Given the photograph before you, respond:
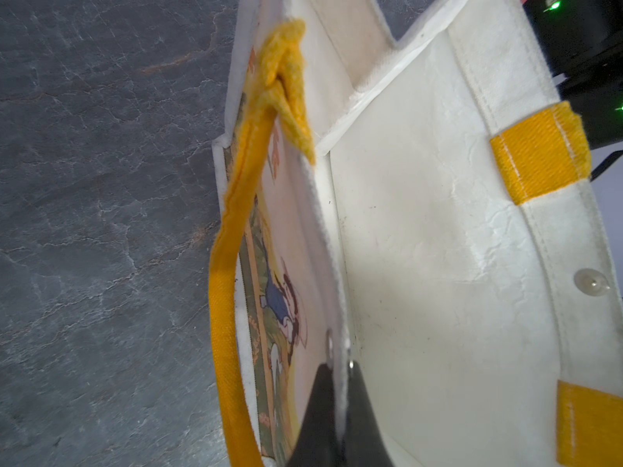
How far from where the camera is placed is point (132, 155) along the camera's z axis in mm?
274

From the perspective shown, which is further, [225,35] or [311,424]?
[225,35]

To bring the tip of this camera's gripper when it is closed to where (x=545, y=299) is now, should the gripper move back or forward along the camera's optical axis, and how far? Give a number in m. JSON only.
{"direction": "forward", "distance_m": 0.046}

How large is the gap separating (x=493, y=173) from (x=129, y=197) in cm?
31.0

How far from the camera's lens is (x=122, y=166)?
0.887 feet

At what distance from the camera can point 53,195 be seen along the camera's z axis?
25.4 cm

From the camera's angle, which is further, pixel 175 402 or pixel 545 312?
pixel 175 402

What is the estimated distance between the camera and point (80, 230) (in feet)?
0.842

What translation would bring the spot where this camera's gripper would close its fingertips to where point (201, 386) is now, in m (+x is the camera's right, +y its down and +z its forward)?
(-0.116, 0.093, 0.176)

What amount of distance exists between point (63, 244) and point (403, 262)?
0.301 meters

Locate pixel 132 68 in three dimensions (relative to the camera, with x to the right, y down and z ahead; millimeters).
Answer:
(-182, -159, 281)

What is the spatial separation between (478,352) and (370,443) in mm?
153

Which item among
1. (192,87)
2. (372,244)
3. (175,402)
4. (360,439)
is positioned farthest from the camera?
(192,87)

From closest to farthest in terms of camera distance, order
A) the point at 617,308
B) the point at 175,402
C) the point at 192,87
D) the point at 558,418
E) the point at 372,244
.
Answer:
the point at 617,308, the point at 558,418, the point at 372,244, the point at 175,402, the point at 192,87

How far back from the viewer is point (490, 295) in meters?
0.164

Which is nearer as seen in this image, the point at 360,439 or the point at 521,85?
the point at 360,439

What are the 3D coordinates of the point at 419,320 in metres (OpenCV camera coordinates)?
(0.089, 0.067, 0.211)

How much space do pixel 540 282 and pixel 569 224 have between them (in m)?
0.035

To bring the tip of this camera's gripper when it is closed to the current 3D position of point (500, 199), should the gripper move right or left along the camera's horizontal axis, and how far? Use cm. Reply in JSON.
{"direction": "right", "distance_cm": 10.6}

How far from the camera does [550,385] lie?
0.147 m

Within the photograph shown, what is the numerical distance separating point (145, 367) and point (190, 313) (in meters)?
0.057

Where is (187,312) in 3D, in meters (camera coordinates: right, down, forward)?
(-0.123, 0.074, 0.274)

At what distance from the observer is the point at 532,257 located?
0.471 feet

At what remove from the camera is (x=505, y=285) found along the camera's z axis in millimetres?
156

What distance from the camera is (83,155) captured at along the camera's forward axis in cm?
26.3

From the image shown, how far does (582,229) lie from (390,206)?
11.6cm

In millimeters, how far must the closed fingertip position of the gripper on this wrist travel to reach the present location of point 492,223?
133
